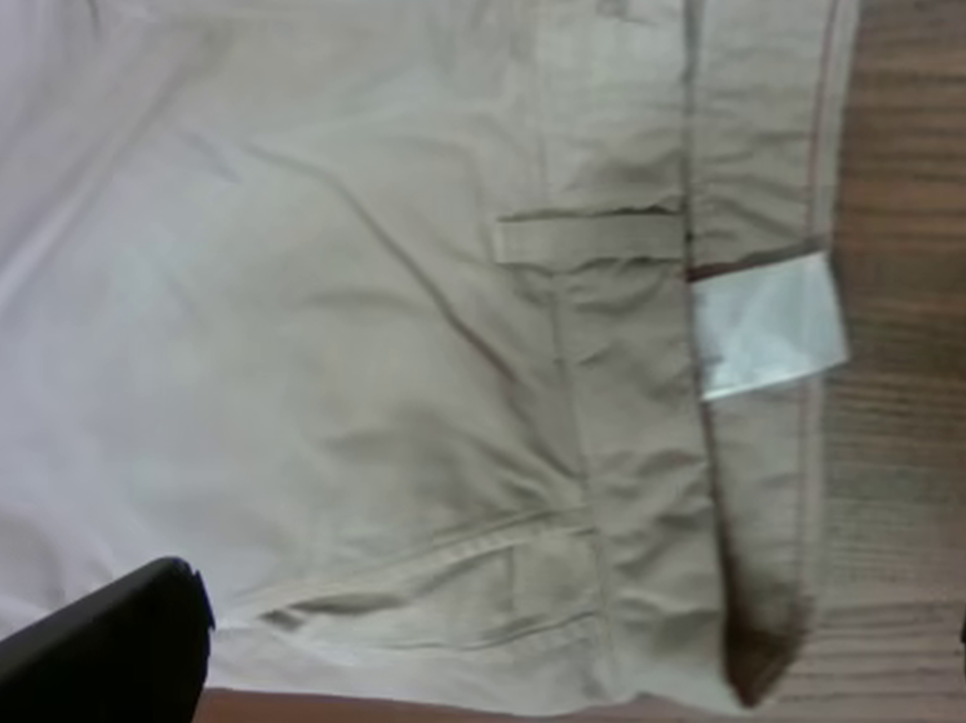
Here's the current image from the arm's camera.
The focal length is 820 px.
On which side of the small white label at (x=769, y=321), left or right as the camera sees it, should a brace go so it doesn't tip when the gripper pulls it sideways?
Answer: left
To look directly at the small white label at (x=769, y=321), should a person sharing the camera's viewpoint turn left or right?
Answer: right
